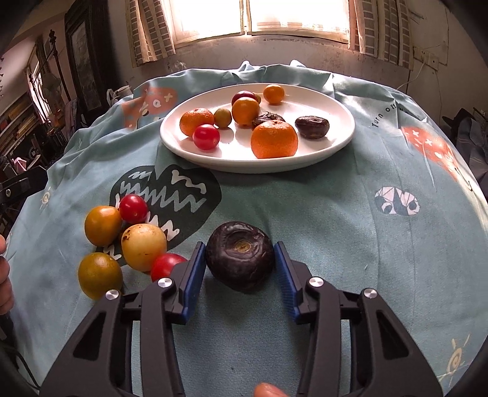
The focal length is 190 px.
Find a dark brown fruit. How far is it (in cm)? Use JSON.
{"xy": [239, 254], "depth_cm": 10.9}
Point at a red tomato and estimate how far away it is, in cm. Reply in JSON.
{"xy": [133, 207], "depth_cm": 14.9}
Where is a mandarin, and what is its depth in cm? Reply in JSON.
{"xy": [273, 138], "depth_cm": 15.7}
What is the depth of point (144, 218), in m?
0.160
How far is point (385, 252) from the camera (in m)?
0.105
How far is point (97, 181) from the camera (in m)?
0.206
